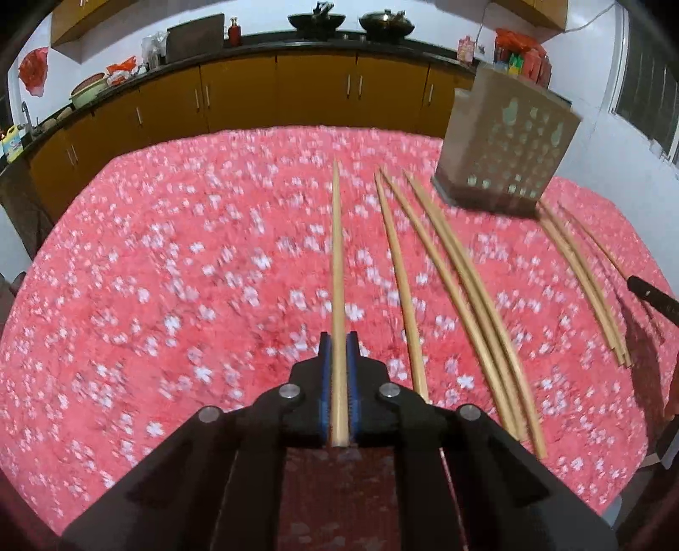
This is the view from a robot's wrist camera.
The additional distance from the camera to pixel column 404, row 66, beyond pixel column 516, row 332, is 31.6 in.
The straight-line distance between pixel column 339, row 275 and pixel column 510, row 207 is 8.5 in.
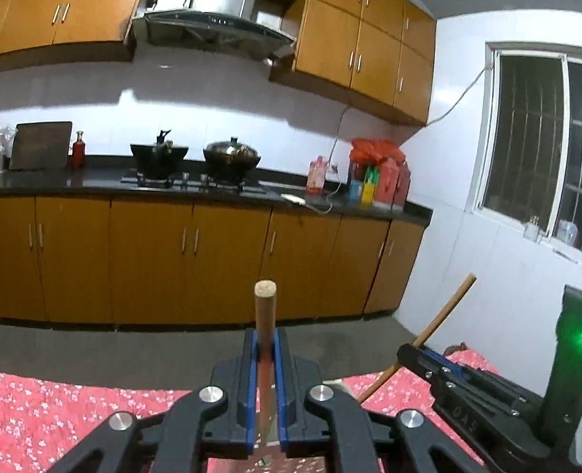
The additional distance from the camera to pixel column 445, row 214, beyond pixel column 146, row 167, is 18.9 in.
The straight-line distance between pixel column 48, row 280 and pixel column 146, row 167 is 29.8 in.
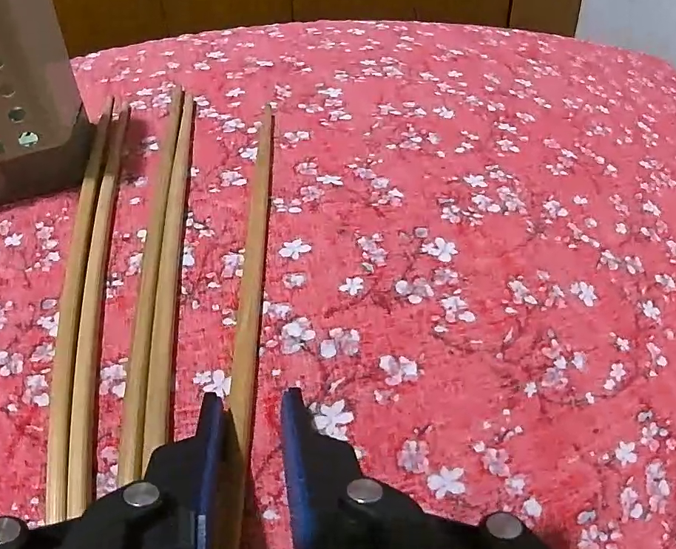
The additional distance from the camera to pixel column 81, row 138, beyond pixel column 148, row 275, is 1.7 in.
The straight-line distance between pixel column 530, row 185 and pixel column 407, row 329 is 4.3 in.
